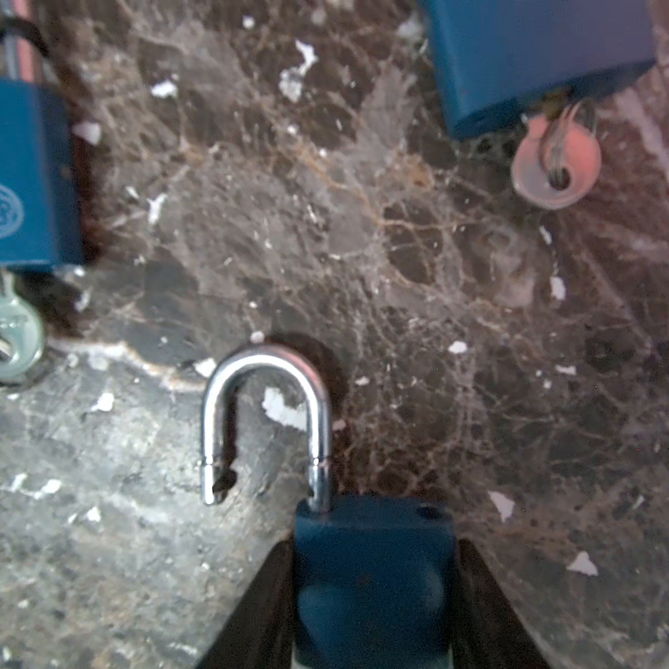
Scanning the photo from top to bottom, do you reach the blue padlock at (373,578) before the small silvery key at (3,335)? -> no
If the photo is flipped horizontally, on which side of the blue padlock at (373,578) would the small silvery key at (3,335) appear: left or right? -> right
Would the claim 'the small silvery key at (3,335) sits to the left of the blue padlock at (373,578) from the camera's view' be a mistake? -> no
